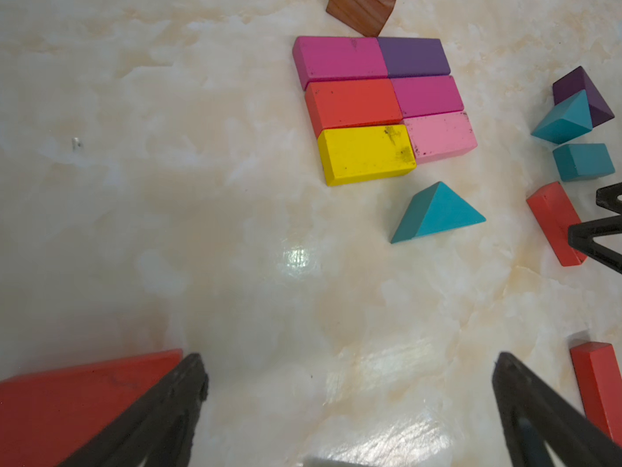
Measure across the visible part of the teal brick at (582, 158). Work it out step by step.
Real size ≈ 3.2 cm
Endpoints: (581, 143), (585, 179)
Apparent size = √((585 - 581)² + (179 - 143)²) = 36 px
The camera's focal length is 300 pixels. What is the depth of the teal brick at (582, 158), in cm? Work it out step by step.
Distance from the camera = focal length · real size / apparent size = 300 · 3.2 / 36 = 26.7 cm
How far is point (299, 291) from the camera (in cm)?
16.3
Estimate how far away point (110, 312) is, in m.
0.13
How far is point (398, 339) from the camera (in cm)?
17.7
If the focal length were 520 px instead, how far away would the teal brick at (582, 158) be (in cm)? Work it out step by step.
Distance from the camera = focal length · real size / apparent size = 520 · 3.2 / 36 = 46.2 cm
